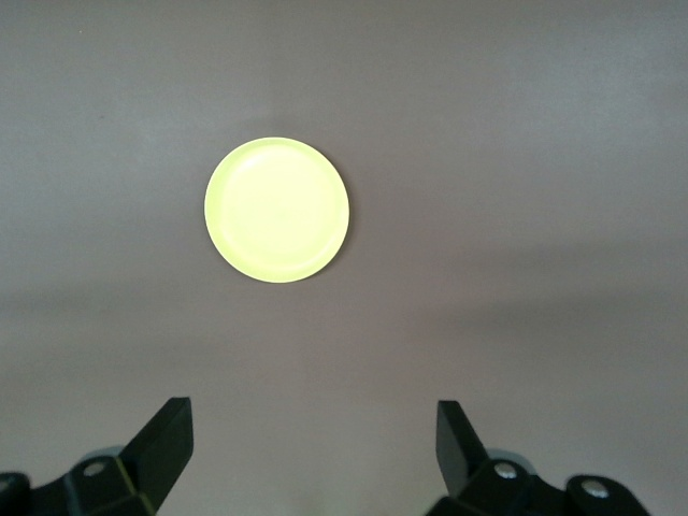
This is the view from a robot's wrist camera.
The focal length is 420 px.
[INFO] camera range to point (584,420): 59.5 cm
[INFO] distance from camera to point (116,142): 53.9 cm
[INFO] nearer of point (587,427) and point (633,29): point (633,29)
[INFO] depth of point (414,43): 50.5 cm
[INFO] 3D distance between point (414,43) and point (633,29): 26.2 cm
